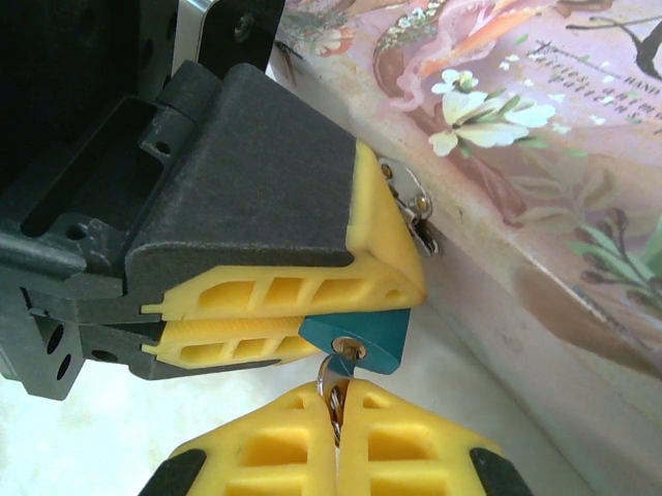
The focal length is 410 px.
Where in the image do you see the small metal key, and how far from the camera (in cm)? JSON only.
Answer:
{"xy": [349, 362], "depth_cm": 9.5}

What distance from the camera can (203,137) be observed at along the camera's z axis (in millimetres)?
75

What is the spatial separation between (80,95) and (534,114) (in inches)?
3.98

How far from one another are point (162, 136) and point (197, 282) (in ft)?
0.103

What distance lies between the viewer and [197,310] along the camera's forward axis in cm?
7.8

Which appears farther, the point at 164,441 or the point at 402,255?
the point at 164,441

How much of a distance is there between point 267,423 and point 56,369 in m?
0.056

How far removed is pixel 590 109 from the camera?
10.0cm

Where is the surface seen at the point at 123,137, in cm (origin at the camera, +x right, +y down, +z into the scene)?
(-4.0, -2.2, 7.8)

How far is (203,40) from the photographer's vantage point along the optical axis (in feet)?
0.414

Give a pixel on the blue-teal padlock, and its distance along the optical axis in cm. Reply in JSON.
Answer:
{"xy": [372, 337], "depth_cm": 9.6}

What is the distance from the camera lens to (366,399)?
8.2 cm

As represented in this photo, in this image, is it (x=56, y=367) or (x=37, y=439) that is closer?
(x=56, y=367)

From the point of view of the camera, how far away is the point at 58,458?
17.0cm

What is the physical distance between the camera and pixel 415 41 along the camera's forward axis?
0.131m

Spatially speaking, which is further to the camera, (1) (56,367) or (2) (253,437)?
(1) (56,367)

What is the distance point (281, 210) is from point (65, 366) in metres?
0.070

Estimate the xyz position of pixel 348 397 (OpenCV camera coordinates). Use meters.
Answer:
(0.003, 0.029, 0.082)

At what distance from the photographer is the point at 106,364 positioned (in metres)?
0.191
